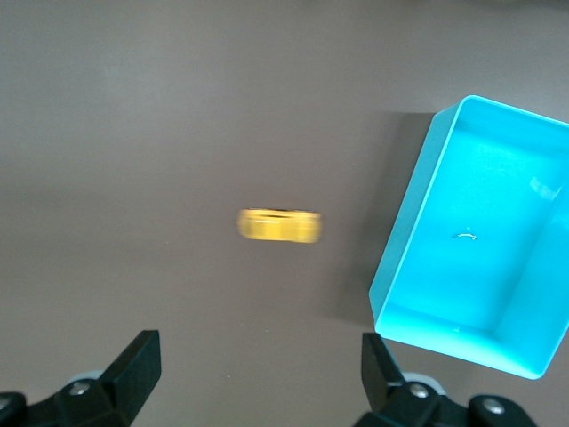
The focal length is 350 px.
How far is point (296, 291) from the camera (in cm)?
55.7
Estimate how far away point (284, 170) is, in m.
0.515
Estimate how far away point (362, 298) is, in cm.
55.6
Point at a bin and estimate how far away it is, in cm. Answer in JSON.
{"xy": [401, 242], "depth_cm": 46.1}
